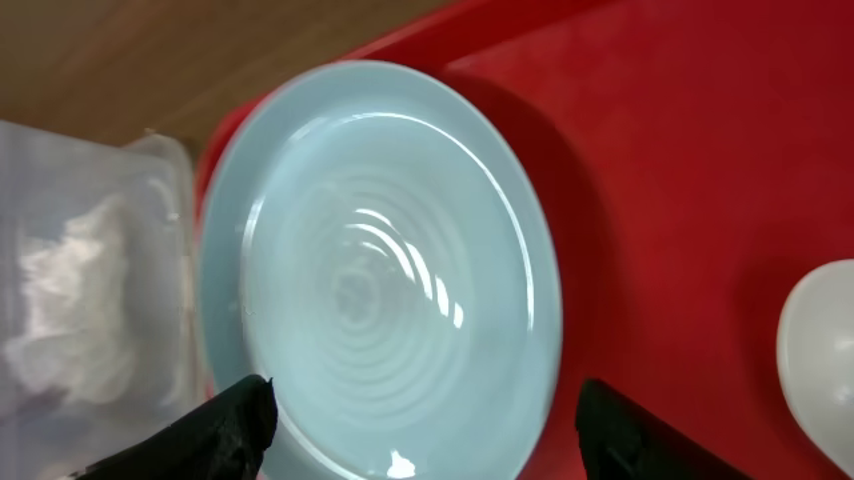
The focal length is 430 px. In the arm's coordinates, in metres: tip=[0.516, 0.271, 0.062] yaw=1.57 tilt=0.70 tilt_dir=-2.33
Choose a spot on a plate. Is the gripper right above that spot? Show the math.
Plate: at (387, 267)
Where the gripper would land: (514, 348)
Error right in the image ≈ -0.055 m
Error up in the image ≈ 0.026 m
Image right, in the arm's axes = (cos(yaw), sin(yaw)) = (cos(1.57), sin(1.57)) = (0.001, 1.000)
Image up, in the arm's axes = (-sin(yaw), cos(yaw)) = (-1.000, 0.001)
Move = error right × image right + error up × image up = -0.055 × (0.001, 1.000) + 0.026 × (-1.000, 0.001) = (-0.026, -0.055) m
Target = tip + move = (0.516, 0.271) + (-0.026, -0.055) = (0.490, 0.216) m
Distance to move = √((-0.026)² + (-0.055)²) = 0.061 m
Lined up (within 0.02 m)? 0.061 ≥ 0.02, so no
